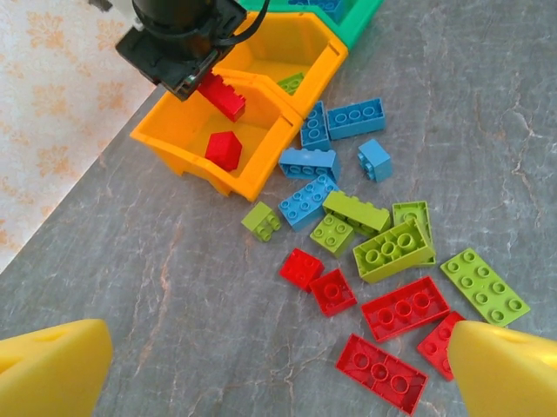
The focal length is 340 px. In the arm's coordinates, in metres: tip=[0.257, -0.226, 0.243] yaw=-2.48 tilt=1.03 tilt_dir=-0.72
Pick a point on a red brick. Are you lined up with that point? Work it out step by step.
Red brick: at (225, 95)
Where the gripper would land if lowered vertically: (364, 387)
Gap right in the picture ≈ -0.086 m
Gap up in the picture ≈ 0.244 m
Picture right, in the arm's axes = (cos(yaw), sin(yaw)) = (cos(-2.48), sin(-2.48)) = (-0.789, -0.614)
Picture up, in the arm's axes = (-sin(yaw), cos(yaw)) = (0.614, -0.789)
Move = gap right × picture right + gap up × picture up = -0.086 × (-0.789, -0.614) + 0.244 × (0.614, -0.789) = (0.218, -0.140) m
Goal = tip + move = (0.257, -0.226) + (0.218, -0.140) = (0.475, -0.366) m
Length of the move = √(0.218² + (-0.140)²) = 0.259 m
Lined up (within 0.02 m)? 0.259 ≥ 0.02, so no
